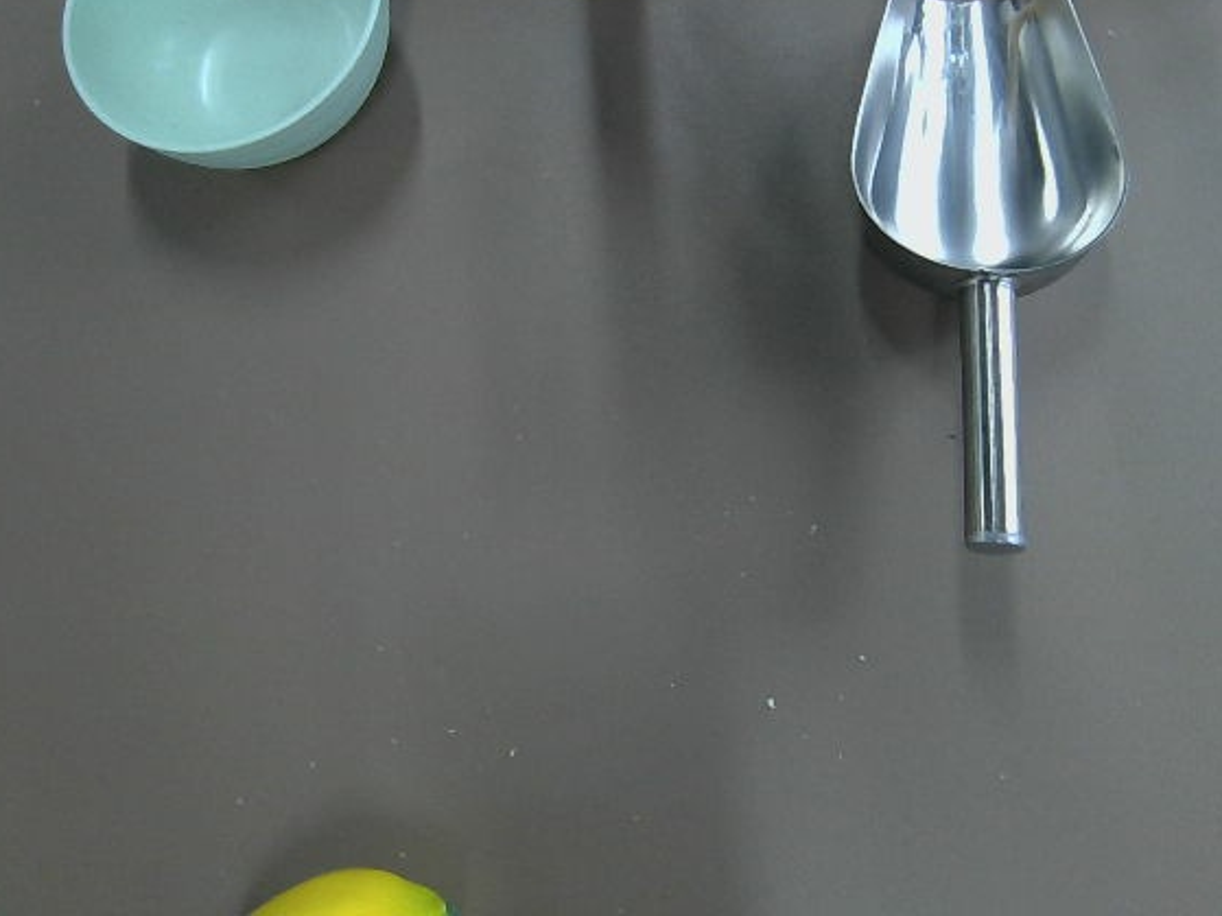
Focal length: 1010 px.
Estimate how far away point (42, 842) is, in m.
0.387
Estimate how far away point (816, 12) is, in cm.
43.4
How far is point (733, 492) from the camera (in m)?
0.388
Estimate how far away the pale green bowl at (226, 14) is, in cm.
42.4
